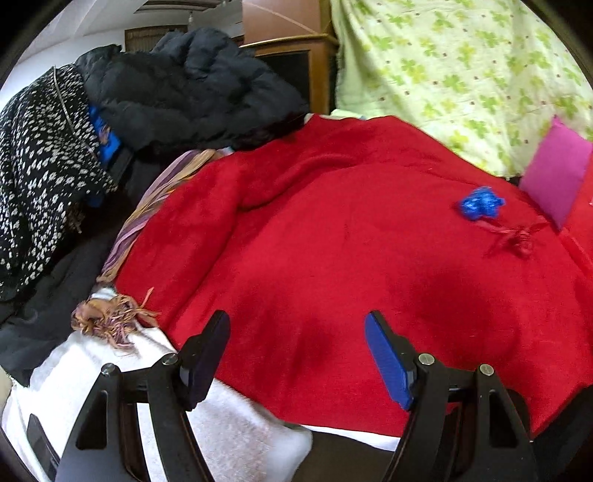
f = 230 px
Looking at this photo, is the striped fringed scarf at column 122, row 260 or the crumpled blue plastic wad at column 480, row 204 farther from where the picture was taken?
the crumpled blue plastic wad
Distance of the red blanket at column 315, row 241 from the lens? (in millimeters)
314 millimeters
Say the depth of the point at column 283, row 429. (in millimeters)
212 millimeters
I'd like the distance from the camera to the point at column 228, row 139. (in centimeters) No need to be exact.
41 centimeters
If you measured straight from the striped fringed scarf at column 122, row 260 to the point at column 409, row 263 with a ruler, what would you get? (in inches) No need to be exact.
16 inches
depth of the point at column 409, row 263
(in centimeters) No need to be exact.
28 centimeters
